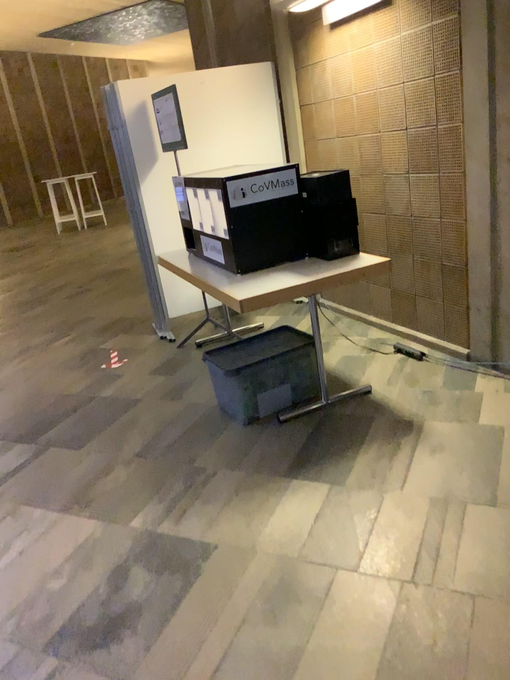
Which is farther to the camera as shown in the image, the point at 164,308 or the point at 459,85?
the point at 164,308

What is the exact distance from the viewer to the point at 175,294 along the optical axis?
4.66 m

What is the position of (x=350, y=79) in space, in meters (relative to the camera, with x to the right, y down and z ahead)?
(0.62, -1.62, 3.60)

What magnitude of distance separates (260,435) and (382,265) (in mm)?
1079

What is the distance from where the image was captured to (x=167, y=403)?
11.1 ft

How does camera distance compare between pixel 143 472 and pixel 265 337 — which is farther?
pixel 265 337

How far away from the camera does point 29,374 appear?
4.24 meters

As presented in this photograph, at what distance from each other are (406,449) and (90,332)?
10.8ft

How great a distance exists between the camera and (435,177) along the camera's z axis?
3.16m

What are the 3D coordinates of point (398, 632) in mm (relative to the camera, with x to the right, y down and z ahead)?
(425, 879, 1650)

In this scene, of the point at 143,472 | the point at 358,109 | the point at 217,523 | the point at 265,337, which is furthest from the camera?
the point at 358,109

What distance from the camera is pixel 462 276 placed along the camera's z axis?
3.16 metres

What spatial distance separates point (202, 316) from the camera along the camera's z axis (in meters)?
4.59

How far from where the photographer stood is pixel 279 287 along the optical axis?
8.89ft

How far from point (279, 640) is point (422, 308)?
244cm

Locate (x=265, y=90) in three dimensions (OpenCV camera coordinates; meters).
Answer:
(0.09, -1.93, 4.47)

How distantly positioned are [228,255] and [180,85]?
187cm

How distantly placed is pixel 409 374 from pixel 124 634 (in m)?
2.06

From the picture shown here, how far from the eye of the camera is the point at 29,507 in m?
2.57

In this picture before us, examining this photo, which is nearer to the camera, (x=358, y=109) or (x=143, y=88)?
(x=358, y=109)

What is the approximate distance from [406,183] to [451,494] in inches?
77.4

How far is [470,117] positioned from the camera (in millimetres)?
2785

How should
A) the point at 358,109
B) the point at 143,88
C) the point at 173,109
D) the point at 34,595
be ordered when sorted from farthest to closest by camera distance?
the point at 143,88, the point at 173,109, the point at 358,109, the point at 34,595
